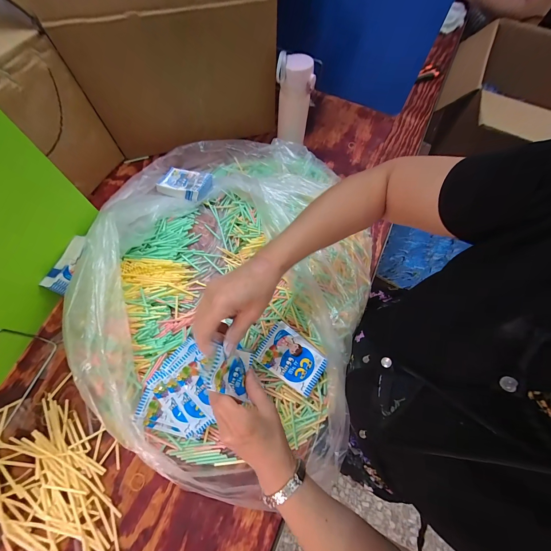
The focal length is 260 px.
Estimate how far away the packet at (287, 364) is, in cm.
42.7
